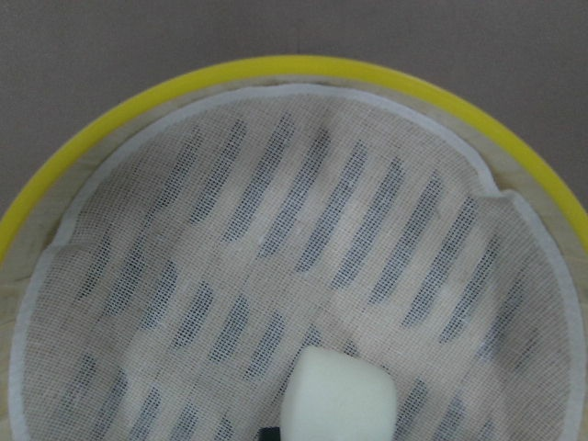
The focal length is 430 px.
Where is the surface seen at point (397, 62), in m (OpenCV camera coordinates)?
(0.045, -0.070, 0.188)

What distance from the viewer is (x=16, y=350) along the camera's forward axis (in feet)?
0.505

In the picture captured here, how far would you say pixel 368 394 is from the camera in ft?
0.463

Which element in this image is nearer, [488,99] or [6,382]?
[6,382]

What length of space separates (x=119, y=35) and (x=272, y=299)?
0.138 meters

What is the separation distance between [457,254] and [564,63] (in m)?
0.099

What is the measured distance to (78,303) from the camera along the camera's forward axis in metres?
0.169

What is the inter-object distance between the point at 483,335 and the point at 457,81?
0.108 m

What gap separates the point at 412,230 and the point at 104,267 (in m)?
0.122

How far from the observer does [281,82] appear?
14.0cm

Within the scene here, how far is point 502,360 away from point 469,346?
0.013 m

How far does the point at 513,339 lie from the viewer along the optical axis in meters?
0.162

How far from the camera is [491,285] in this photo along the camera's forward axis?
163mm

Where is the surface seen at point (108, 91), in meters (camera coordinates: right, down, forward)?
(-0.085, -0.060, 0.195)

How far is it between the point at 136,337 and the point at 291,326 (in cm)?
6.3

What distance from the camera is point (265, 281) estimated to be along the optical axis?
0.169 meters

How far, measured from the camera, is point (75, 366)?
0.168m

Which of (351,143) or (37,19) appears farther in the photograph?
(37,19)

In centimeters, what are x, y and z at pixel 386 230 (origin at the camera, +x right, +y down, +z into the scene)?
(3.6, 0.3, 16.5)

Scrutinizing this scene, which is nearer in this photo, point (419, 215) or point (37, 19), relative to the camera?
point (419, 215)

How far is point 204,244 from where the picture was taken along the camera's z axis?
169 mm
